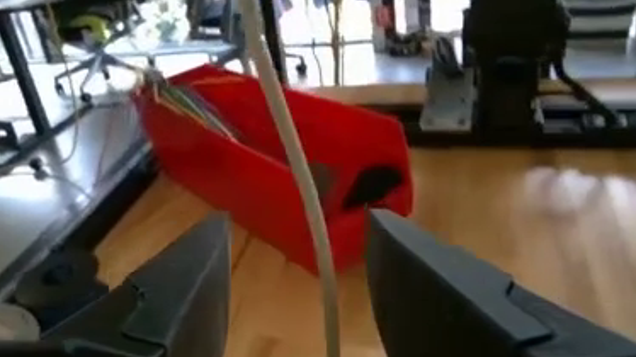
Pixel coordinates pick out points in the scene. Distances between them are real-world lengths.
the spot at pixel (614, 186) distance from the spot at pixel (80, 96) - 332.0 centimetres
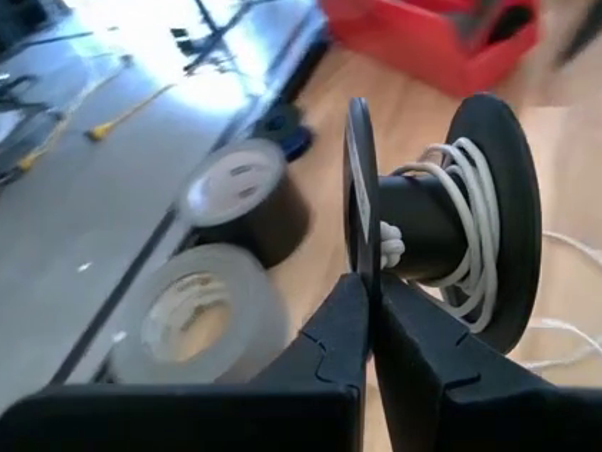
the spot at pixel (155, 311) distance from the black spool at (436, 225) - 33.1 centimetres
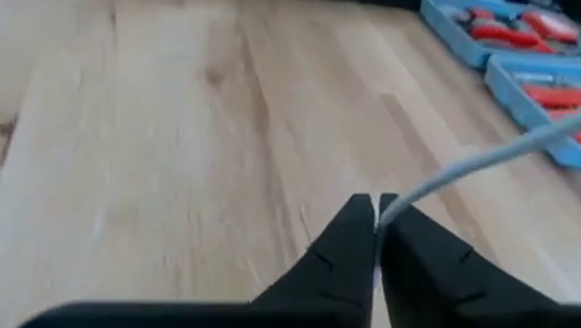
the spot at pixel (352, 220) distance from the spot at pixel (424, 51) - 35.0 centimetres
